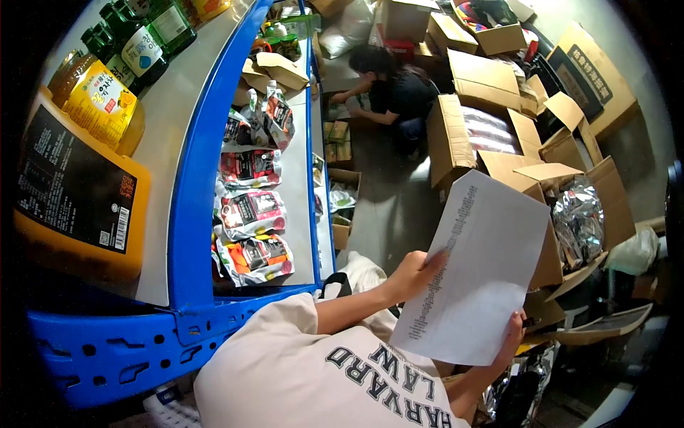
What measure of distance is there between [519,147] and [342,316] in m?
1.210

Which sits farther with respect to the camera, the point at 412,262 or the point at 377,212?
the point at 377,212

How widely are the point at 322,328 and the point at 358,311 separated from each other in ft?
0.208

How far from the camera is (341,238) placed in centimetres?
118.4

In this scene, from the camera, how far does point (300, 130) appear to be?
0.762 m

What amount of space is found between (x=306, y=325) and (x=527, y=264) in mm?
372

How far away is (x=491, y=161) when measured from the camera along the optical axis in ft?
2.314

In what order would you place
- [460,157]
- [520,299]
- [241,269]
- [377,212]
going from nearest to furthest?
[520,299], [241,269], [460,157], [377,212]

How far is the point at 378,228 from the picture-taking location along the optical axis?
1.366 meters

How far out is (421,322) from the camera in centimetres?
29.5

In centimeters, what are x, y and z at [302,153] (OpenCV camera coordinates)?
(-16.2, -22.2, 73.2)

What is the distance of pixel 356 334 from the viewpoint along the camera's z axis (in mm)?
278

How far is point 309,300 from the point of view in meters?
0.323

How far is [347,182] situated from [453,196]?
1095 mm

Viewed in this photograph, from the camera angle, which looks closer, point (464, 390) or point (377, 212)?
point (464, 390)

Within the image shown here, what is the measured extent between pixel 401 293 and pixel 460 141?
78.0 centimetres

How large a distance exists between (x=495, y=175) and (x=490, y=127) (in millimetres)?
428

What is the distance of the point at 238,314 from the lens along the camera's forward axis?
0.633ft

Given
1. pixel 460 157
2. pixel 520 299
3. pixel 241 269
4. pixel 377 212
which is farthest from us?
pixel 377 212

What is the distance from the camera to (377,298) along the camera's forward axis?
0.306m

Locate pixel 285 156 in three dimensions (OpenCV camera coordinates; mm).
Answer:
(-225, -212, 732)

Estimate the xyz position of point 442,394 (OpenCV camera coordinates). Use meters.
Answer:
(0.133, 0.254, 0.215)
